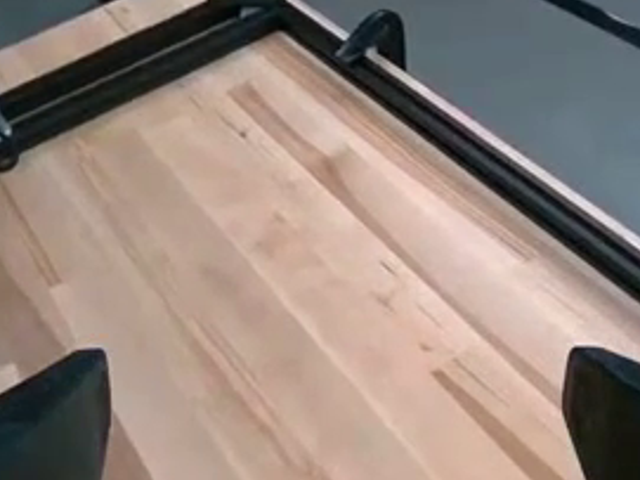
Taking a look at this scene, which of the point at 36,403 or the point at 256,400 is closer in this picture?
the point at 36,403

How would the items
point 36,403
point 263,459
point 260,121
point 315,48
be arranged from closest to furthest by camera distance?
1. point 36,403
2. point 263,459
3. point 260,121
4. point 315,48

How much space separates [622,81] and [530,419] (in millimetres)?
1941

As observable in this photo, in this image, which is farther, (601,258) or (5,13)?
(5,13)

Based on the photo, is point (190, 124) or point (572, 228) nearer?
point (572, 228)

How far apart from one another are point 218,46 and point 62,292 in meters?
0.317

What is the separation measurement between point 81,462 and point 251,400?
1.336ft

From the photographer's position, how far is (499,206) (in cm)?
58.7

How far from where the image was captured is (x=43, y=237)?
613 millimetres

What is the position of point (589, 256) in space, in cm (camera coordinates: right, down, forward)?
(18.5, 1.2, 54.0)

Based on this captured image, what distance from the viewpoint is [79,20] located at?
32.98 inches

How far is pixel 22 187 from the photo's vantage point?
660mm

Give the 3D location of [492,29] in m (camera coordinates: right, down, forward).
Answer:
(0.533, -0.654, 2.427)

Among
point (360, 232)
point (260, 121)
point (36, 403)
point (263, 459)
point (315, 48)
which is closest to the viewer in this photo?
point (36, 403)

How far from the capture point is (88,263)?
0.589 metres

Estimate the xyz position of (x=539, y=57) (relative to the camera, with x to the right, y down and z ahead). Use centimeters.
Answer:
(64.1, -53.4, 229.5)

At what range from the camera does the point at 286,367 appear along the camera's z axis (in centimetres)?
50.6

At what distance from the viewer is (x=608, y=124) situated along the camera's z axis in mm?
2067

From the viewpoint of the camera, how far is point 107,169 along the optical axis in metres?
0.666

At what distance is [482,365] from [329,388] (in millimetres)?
99

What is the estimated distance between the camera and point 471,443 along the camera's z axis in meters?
0.457

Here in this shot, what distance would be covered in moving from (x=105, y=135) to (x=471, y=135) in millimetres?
328

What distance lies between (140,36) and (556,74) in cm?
170.8
